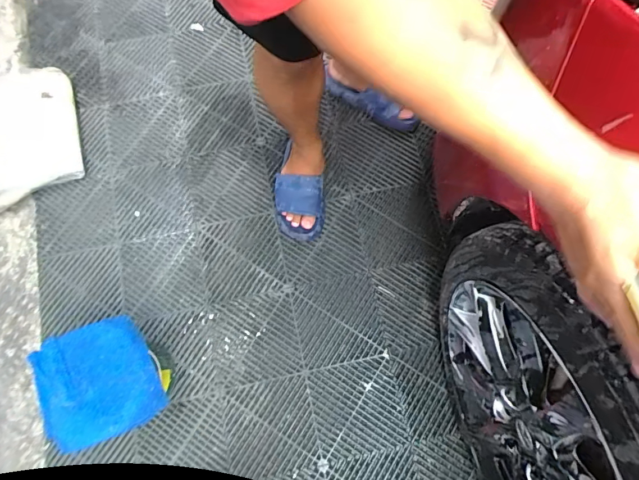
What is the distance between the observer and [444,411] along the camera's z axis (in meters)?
0.960

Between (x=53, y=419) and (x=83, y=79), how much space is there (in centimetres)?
91.4

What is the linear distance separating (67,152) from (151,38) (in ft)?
1.350

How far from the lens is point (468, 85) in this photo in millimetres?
266

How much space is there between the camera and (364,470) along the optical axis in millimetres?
941

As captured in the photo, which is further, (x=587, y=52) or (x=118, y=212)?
(x=118, y=212)

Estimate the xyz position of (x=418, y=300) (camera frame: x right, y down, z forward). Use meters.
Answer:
(0.240, 0.148, 1.014)

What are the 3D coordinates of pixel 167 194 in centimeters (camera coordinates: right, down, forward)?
(-40.3, -12.1, 110.5)

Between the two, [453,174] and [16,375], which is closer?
[453,174]

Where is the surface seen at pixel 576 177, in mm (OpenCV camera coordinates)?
(165, -40, 268)

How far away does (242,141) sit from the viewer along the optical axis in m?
1.122

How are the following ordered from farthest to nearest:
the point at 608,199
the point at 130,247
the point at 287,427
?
the point at 130,247, the point at 287,427, the point at 608,199

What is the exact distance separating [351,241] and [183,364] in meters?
0.502

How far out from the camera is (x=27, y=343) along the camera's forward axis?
107.7 cm

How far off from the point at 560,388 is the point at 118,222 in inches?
40.73

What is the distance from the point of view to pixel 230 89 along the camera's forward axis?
1.166m

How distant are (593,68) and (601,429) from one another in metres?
0.359

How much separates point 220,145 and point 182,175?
130 mm

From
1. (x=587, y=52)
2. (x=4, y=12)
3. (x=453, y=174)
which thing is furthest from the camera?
(x=4, y=12)

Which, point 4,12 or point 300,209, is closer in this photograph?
point 300,209

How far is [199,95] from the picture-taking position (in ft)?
3.829

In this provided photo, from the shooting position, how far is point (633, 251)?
0.252 m

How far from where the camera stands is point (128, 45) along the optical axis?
1211mm
